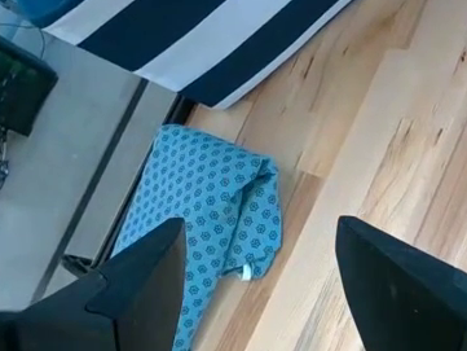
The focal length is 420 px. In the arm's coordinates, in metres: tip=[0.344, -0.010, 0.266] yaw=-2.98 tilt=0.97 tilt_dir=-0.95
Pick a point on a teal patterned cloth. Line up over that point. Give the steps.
Teal patterned cloth: at (211, 224)
Spot straight below the gripper: (265, 236)
Error right in the picture ≈ -0.177 m
Error up in the picture ≈ 0.104 m
Picture right, in the arm's axes = (cos(yaw), sin(yaw)) = (cos(-2.98), sin(-2.98)) = (-0.987, -0.161)
Picture up, in the arm's axes = (-sin(yaw), cos(yaw)) = (0.161, -0.987)
Move = error right × picture right + error up × picture up = -0.177 × (-0.987, -0.161) + 0.104 × (0.161, -0.987) = (0.191, -0.074) m
New position = tip + move = (0.344, -0.010) + (0.191, -0.074) = (0.535, -0.084) m
Distance to move = √(0.191² + (-0.074)²) = 0.205 m
Lined up already (within 0.02 m)? 0.205 ≥ 0.02, so no
